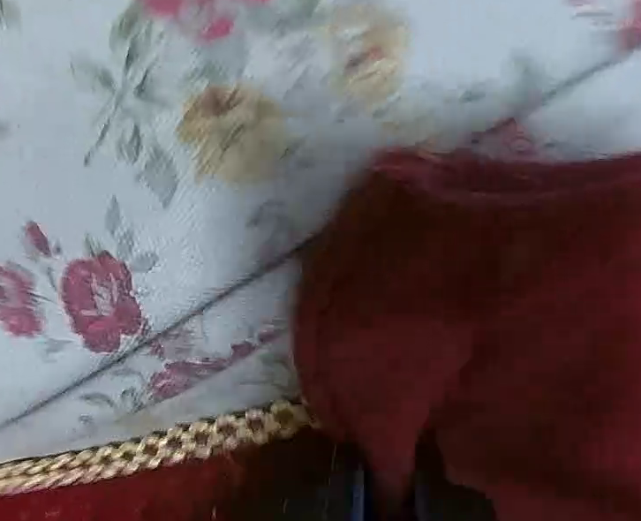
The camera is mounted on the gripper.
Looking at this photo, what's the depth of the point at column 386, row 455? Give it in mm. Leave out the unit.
102

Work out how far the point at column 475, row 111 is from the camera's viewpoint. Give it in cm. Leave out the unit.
9.4

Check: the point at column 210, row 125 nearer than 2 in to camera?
Nope

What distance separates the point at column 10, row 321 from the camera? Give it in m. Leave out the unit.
0.105

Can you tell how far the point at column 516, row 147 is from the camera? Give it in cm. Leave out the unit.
9.7

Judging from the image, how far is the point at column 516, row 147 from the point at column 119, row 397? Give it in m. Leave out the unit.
0.101

